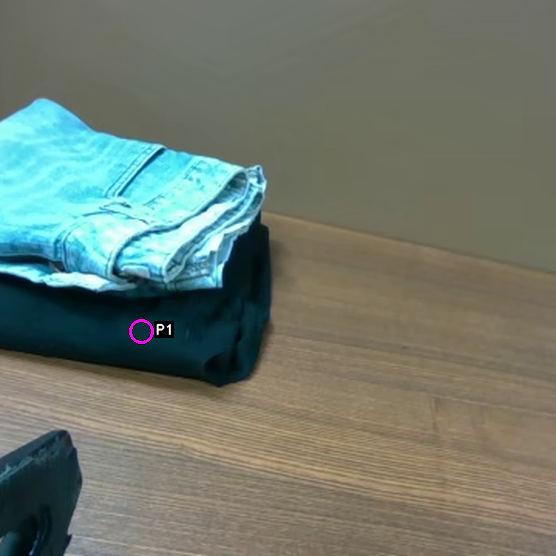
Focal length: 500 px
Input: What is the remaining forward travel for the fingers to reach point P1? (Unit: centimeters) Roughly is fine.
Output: 21 centimeters
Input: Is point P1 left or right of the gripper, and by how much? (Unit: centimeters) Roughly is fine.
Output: Left by 12 centimeters
